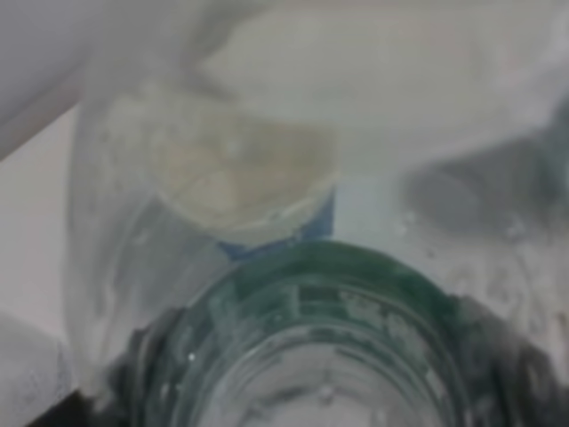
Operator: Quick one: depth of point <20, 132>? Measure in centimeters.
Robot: 34.3 cm
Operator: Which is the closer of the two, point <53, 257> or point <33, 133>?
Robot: point <53, 257>
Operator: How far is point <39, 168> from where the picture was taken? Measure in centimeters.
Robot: 32.4 cm
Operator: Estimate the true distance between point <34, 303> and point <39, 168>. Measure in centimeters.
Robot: 8.9 cm
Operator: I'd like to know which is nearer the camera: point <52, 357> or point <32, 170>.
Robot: point <52, 357>
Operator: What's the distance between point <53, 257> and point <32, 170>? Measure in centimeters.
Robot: 6.7 cm
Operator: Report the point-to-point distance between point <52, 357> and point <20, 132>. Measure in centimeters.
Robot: 15.6 cm
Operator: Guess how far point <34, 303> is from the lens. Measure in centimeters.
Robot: 27.5 cm
